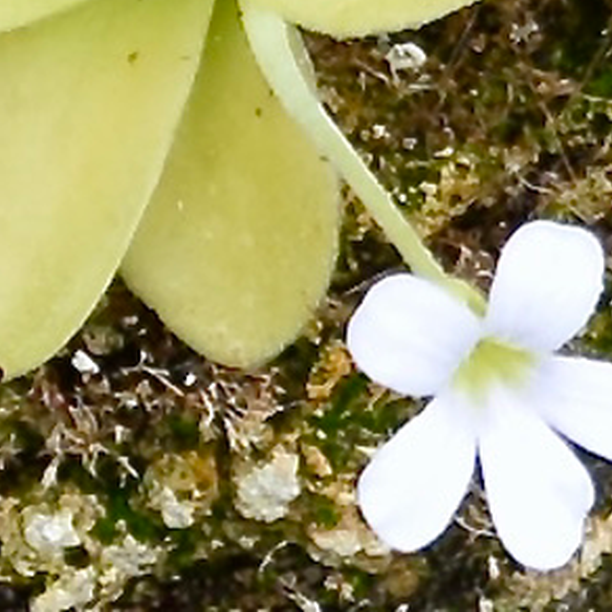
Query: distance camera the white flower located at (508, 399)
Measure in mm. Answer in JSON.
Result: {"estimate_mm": 163}
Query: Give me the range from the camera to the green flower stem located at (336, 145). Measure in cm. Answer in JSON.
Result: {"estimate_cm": 16.8}
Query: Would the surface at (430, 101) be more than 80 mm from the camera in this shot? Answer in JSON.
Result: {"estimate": true}
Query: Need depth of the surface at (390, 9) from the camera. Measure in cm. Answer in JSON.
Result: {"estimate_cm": 17.1}
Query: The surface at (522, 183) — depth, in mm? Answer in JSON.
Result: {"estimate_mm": 192}
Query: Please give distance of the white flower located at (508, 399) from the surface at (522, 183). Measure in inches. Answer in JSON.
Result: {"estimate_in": 1.2}
